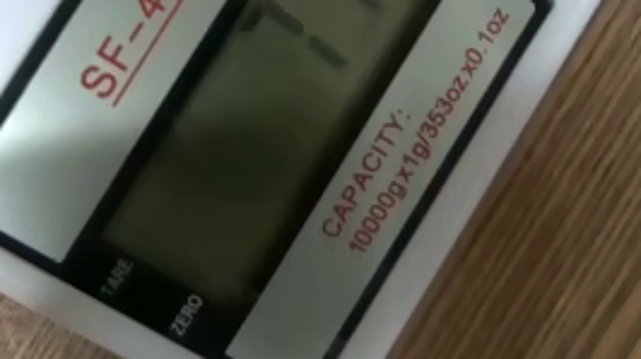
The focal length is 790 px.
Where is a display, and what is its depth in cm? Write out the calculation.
Pixel: (234, 169)
Edge pixels: (202, 70), (340, 154)
Size in the image = √((340 - 202)² + (154 - 70)²) = 162 px
Actual size ≈ 2.2 cm
Distance from the camera = focal length × actual size / size in the image = 790 × 2.2 / 162 = 10.7 cm
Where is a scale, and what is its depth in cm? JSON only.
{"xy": [150, 37], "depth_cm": 10.1}
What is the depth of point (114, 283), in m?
0.103
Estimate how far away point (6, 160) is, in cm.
9.9
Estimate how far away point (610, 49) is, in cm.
13.0
